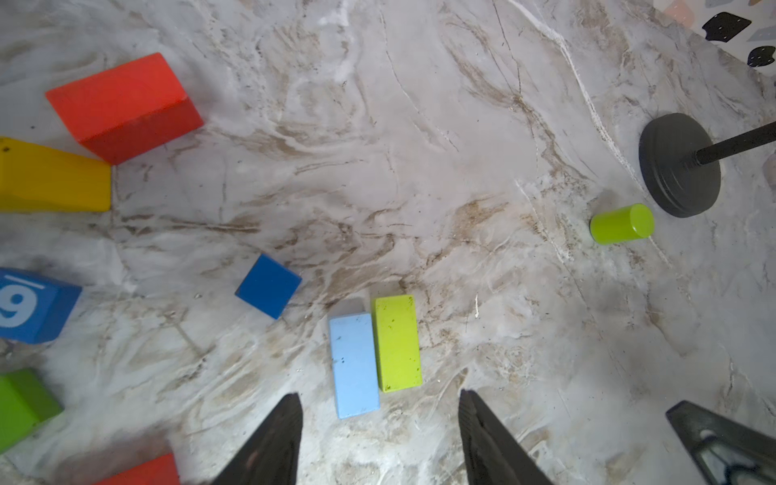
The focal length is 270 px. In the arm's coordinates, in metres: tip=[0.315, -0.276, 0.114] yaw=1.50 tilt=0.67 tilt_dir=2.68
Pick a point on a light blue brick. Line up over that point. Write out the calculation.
Light blue brick: at (355, 365)
Spot straight below the gripper: (340, 358)
Error right in the picture ≈ 0.009 m
Error up in the picture ≈ -0.005 m
Picture right, in the arm's axes = (cos(yaw), sin(yaw)) = (cos(1.50), sin(1.50)) = (0.071, 0.997)
Picture up, in the arm's axes = (-sin(yaw), cos(yaw)) = (-0.997, 0.071)
Move = error right * picture right + error up * picture up = 0.009 * (0.071, 0.997) + (-0.005) * (-0.997, 0.071) = (0.006, 0.009) m
New position = tip + move = (0.315, -0.276) + (0.006, 0.009) = (0.321, -0.267) m
Distance to move = sqrt(0.006^2 + 0.009^2) = 0.011 m
Lined up already (within 0.02 m)? 0.011 < 0.02, so yes
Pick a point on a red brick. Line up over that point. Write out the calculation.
Red brick: at (123, 105)
Spot straight below the gripper: (340, 358)
Error right in the picture ≈ -0.127 m
Error up in the picture ≈ 0.136 m
Picture right, in the arm's axes = (cos(yaw), sin(yaw)) = (cos(1.50), sin(1.50)) = (0.071, 0.997)
Picture up, in the arm's axes = (-sin(yaw), cos(yaw)) = (-0.997, 0.071)
Move = error right * picture right + error up * picture up = -0.127 * (0.071, 0.997) + 0.136 * (-0.997, 0.071) = (-0.145, -0.117) m
New position = tip + move = (0.315, -0.276) + (-0.145, -0.117) = (0.170, -0.393) m
Distance to move = sqrt((-0.145)^2 + (-0.117)^2) = 0.186 m
Lined up already (within 0.02 m)? 0.186 >= 0.02, so no
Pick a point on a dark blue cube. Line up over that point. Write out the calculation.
Dark blue cube: at (269, 285)
Spot straight below the gripper: (340, 358)
Error right in the picture ≈ -0.047 m
Error up in the picture ≈ 0.044 m
Picture right, in the arm's axes = (cos(yaw), sin(yaw)) = (cos(1.50), sin(1.50)) = (0.071, 0.997)
Picture up, in the arm's axes = (-sin(yaw), cos(yaw)) = (-0.997, 0.071)
Move = error right * picture right + error up * picture up = -0.047 * (0.071, 0.997) + 0.044 * (-0.997, 0.071) = (-0.047, -0.044) m
New position = tip + move = (0.315, -0.276) + (-0.047, -0.044) = (0.268, -0.320) m
Distance to move = sqrt((-0.047)^2 + (-0.044)^2) = 0.064 m
Lined up already (within 0.02 m)? 0.064 >= 0.02, so no
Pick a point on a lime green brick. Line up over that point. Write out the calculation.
Lime green brick: at (396, 342)
Spot straight below the gripper: (340, 358)
Error right in the picture ≈ 0.039 m
Error up in the picture ≈ 0.008 m
Picture right, in the arm's axes = (cos(yaw), sin(yaw)) = (cos(1.50), sin(1.50)) = (0.071, 0.997)
Picture up, in the arm's axes = (-sin(yaw), cos(yaw)) = (-0.997, 0.071)
Move = error right * picture right + error up * picture up = 0.039 * (0.071, 0.997) + 0.008 * (-0.997, 0.071) = (-0.005, 0.039) m
New position = tip + move = (0.315, -0.276) + (-0.005, 0.039) = (0.310, -0.237) m
Distance to move = sqrt((-0.005)^2 + 0.039^2) = 0.039 m
Lined up already (within 0.02 m)? 0.039 >= 0.02, so no
